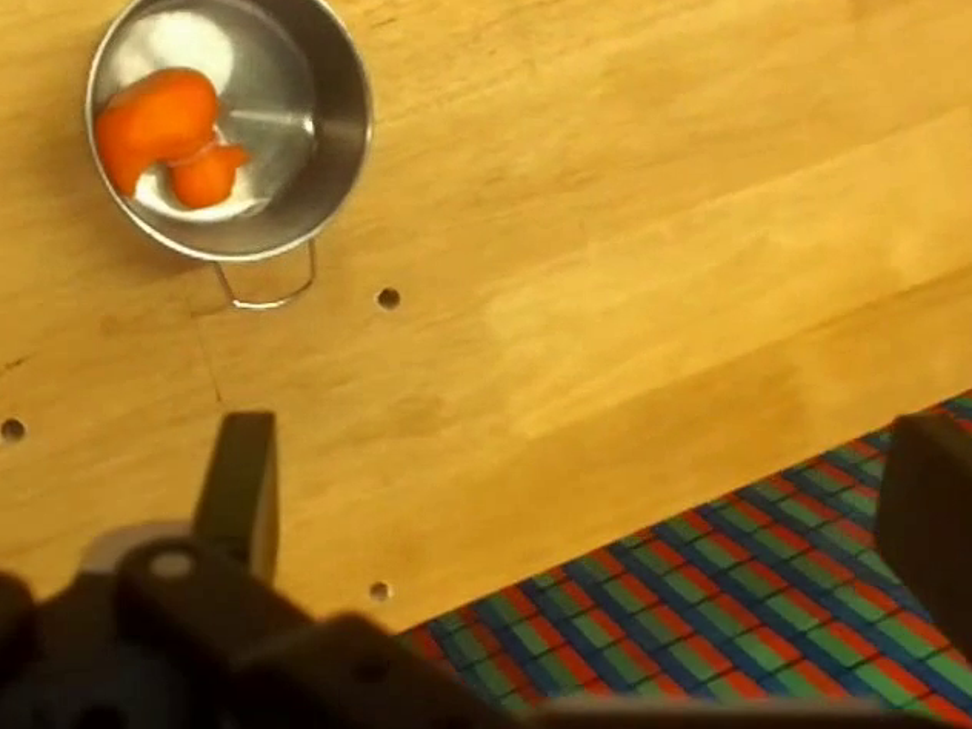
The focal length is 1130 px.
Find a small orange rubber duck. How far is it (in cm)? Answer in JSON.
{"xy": [160, 114], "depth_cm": 36.9}
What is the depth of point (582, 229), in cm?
49.1
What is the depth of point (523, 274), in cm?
48.8
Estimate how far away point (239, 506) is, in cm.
12.8
